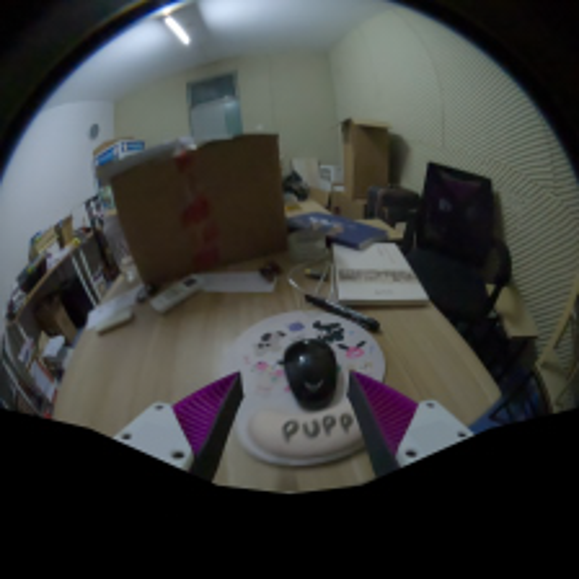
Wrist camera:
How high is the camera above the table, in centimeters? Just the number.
26.3

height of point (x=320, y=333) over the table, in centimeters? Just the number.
0.0

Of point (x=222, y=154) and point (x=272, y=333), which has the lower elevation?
point (x=272, y=333)

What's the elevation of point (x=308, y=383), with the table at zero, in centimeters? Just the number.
3.8

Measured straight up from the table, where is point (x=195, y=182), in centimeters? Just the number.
22.8

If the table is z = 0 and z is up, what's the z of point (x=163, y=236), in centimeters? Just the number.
12.2

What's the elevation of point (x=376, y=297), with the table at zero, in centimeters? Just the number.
1.5

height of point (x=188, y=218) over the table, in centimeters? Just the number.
14.7

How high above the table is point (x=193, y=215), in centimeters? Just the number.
15.0

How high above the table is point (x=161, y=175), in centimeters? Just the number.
26.9

